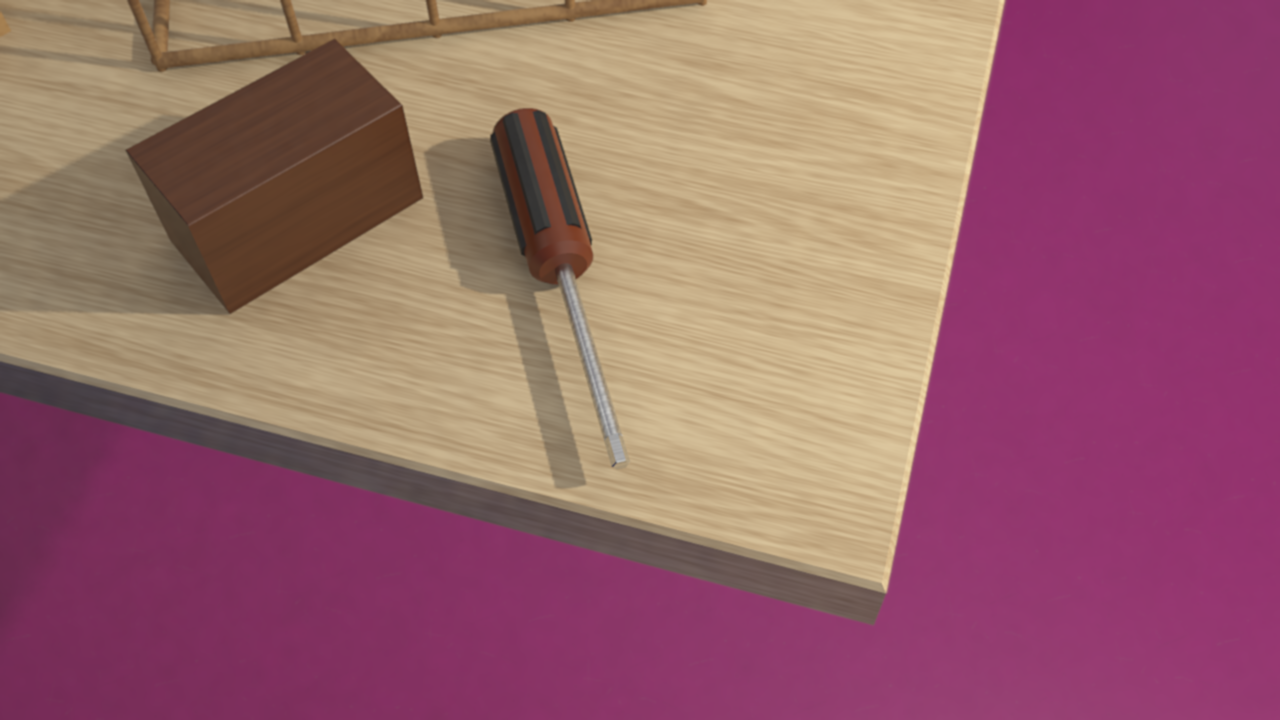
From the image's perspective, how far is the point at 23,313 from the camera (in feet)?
1.47

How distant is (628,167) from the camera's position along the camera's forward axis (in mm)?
485

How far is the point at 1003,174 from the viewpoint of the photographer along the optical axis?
149.7cm

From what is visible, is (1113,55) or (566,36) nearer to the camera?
(566,36)

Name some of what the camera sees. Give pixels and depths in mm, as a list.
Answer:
- screwdriver (554, 238): 436 mm

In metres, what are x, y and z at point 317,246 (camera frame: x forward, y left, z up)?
(0.455, 0.114, 0.040)

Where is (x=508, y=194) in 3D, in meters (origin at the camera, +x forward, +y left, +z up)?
(0.456, 0.047, 0.059)

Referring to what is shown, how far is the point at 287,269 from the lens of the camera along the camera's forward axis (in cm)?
45.2

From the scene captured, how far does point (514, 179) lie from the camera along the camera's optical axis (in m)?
0.46

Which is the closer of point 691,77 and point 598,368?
point 598,368

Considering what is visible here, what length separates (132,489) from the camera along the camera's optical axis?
1277 mm

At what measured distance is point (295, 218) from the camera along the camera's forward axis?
0.44 m

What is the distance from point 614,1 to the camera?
1.722ft

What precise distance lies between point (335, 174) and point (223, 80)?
109 mm

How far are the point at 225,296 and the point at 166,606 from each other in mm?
865

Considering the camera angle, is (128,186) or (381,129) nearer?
(381,129)

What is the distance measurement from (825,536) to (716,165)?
0.16 m

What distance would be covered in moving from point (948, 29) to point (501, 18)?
18.3 centimetres
